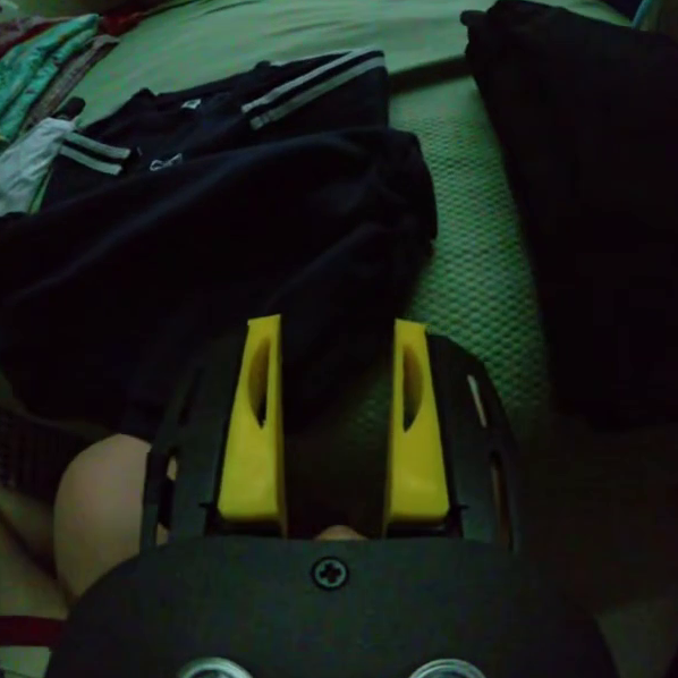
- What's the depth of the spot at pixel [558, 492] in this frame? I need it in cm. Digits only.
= 16.1
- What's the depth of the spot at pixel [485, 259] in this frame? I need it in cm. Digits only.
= 21.1
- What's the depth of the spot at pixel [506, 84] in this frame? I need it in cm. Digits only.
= 18.3
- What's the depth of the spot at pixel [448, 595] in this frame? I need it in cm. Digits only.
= 4.2
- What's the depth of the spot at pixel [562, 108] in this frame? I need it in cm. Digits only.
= 14.0
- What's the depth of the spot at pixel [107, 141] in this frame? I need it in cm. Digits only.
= 31.3
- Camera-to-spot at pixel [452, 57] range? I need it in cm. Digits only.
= 27.2
